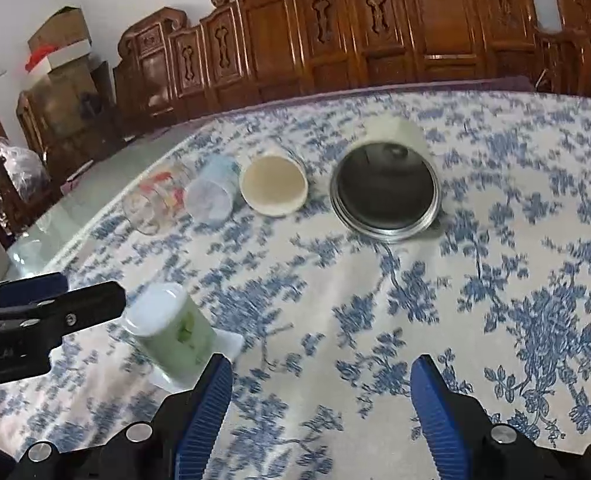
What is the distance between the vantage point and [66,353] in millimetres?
303

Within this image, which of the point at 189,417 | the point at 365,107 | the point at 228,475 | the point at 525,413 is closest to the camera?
the point at 189,417

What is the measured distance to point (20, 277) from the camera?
1.705ft

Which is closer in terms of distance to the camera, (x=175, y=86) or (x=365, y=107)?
(x=365, y=107)

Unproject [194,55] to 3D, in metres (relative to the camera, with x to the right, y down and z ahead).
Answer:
(-0.505, -0.914, 1.559)

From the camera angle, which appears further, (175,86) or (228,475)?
(175,86)

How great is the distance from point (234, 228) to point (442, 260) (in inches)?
9.00

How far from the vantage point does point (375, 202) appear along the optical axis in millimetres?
317

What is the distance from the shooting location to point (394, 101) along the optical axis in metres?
0.653

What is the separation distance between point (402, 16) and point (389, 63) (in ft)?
0.671

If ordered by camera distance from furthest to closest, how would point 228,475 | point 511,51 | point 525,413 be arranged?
1. point 511,51
2. point 228,475
3. point 525,413

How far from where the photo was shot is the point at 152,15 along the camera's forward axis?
153.0 centimetres

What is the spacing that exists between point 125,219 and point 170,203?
0.433 feet

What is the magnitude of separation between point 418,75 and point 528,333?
1.246 metres

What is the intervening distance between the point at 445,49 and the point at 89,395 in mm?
1394

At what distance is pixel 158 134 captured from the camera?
5.507ft

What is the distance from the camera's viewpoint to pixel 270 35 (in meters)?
1.370

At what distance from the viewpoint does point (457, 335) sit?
20.8cm

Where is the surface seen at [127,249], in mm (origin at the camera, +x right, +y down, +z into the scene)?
(-225, 8, 444)

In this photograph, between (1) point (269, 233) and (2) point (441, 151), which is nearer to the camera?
(1) point (269, 233)

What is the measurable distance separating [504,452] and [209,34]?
1814 millimetres

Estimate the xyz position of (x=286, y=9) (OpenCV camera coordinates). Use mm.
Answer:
(-54, -974, 1288)

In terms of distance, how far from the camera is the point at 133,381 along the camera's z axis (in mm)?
251
